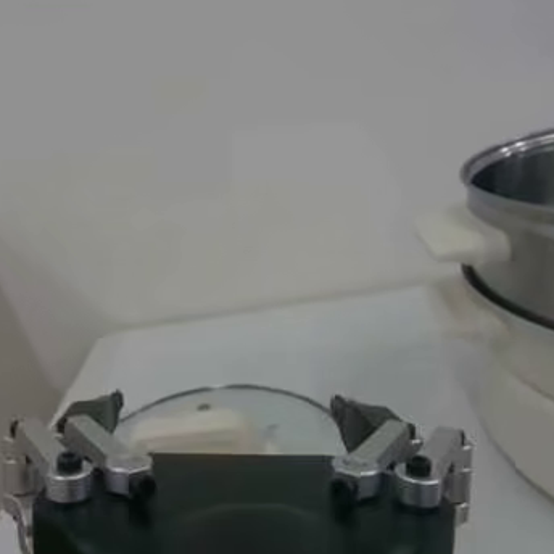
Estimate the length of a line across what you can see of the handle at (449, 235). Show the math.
True size: about 5.6 cm
Endpoints: (417, 235), (504, 235)
Size in pixels = 504 - 417 = 87 px
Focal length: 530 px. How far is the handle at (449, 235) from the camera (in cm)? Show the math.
Depth = focal length * true size / size in pixels = 530 * 5.6 / 87 = 34.1 cm
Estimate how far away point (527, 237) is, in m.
0.311
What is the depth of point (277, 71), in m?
0.657
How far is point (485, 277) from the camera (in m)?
0.367
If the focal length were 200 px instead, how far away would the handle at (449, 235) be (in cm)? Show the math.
Depth = focal length * true size / size in pixels = 200 * 5.6 / 87 = 12.9 cm
